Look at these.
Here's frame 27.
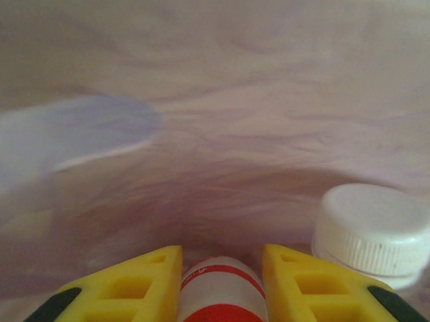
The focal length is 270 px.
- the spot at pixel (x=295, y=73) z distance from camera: 13.9 cm
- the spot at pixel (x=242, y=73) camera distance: 13.9 cm
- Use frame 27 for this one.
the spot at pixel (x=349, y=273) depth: 6.8 cm
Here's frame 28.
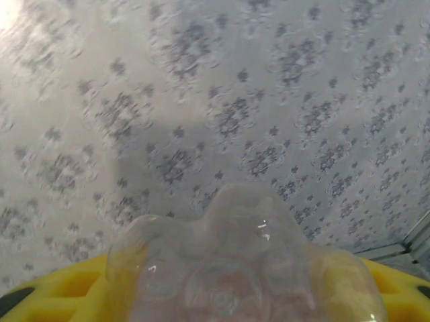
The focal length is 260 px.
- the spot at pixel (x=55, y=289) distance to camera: 6.6 cm
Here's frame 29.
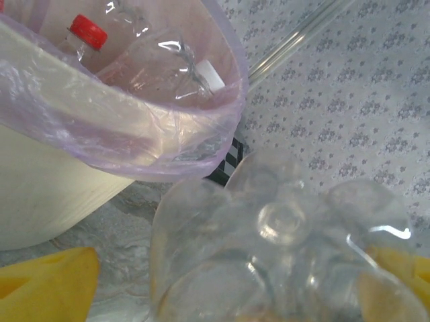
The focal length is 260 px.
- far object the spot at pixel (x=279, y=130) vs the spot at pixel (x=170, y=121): the spot at pixel (x=279, y=130)
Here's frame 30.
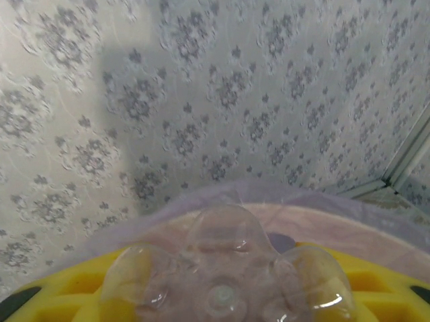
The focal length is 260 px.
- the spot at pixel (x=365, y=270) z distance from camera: 7.2 cm
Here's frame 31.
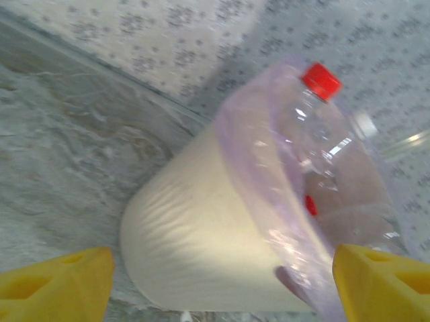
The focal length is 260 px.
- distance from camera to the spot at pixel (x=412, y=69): 59.5 cm
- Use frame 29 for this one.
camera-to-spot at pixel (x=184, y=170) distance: 17.9 cm
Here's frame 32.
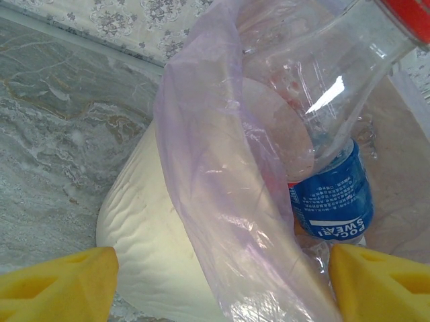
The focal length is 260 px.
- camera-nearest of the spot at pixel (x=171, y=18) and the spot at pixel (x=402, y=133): the spot at pixel (x=402, y=133)
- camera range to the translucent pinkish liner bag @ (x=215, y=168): 8.8 cm
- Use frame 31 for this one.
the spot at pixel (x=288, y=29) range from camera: 49.5 cm
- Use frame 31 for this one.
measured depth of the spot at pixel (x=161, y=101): 58.3 cm
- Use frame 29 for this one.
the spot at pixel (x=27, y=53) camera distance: 9.9 cm
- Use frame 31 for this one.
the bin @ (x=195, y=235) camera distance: 25.4 cm
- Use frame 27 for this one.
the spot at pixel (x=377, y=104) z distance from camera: 14.0 cm
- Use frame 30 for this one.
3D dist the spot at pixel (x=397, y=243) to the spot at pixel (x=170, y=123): 25.6 cm
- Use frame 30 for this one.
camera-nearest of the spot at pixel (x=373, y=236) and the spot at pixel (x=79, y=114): the spot at pixel (x=373, y=236)
